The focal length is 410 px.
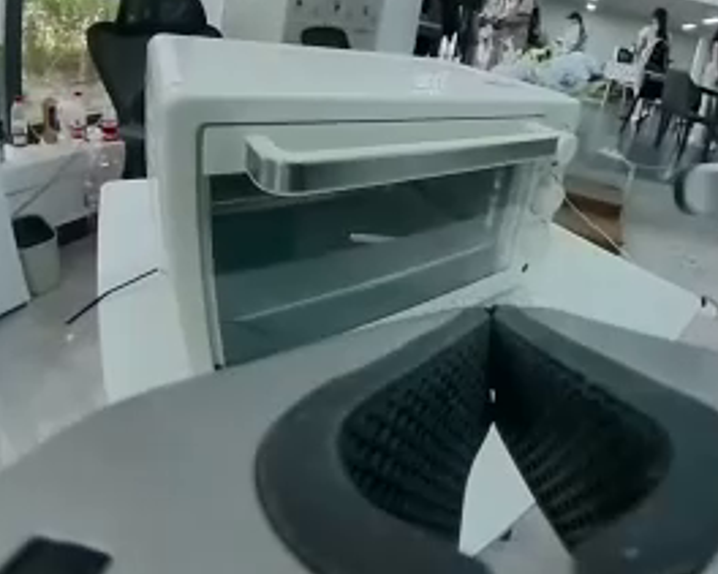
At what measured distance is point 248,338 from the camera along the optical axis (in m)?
0.371

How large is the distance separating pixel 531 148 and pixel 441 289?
20.6cm

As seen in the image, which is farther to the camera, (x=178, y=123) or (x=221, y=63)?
(x=221, y=63)

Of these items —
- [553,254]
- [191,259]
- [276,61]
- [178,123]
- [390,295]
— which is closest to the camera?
[178,123]

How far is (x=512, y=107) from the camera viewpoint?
349 mm

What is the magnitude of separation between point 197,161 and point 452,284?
1.033 feet

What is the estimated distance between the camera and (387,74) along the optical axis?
35.6 cm

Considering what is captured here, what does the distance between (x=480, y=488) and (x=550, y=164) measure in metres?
0.334

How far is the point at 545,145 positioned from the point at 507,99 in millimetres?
64

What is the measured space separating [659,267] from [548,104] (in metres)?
2.076

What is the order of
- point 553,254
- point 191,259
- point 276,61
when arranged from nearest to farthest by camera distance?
point 191,259 < point 276,61 < point 553,254

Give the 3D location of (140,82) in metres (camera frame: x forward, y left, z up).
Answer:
(1.237, 0.755, 0.589)

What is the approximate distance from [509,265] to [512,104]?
218mm

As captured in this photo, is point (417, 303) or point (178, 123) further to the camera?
point (417, 303)

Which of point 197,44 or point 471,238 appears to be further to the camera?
point 471,238

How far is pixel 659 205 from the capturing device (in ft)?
8.228

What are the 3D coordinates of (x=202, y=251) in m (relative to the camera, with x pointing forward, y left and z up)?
(0.293, 0.106, 0.020)

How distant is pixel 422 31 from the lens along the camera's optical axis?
307.2 cm

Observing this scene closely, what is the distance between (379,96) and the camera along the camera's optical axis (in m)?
0.279

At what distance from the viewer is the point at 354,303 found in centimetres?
41.1

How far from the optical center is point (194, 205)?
0.269 m

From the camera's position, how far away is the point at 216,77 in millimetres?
257

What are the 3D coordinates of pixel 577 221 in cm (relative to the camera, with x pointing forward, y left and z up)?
(216.7, -125.0, 31.4)
